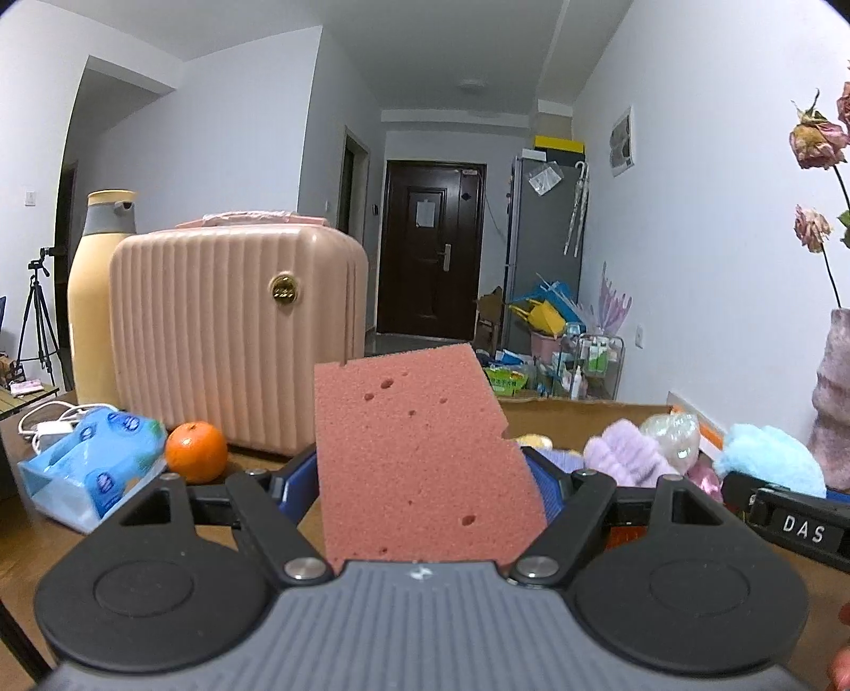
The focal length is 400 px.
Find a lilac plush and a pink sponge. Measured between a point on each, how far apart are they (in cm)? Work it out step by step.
Lilac plush: at (621, 457), depth ≈ 27.2 cm
Pink sponge: at (414, 452), depth ≈ 12.6 cm
Offset across the image ≈ 16.2 cm
Depth offset = 27.2 - 12.6 = 14.6 cm
Distance = sqrt(offset across the image^2 + depth offset^2) = sqrt(16.2^2 + 14.6^2) = 21.8 cm
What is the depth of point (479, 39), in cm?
228.5
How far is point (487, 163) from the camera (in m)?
4.238
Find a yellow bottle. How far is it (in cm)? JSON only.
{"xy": [93, 297], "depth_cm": 38.5}
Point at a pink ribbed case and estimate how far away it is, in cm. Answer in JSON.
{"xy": [233, 340], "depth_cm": 35.5}
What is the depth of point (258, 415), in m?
0.371
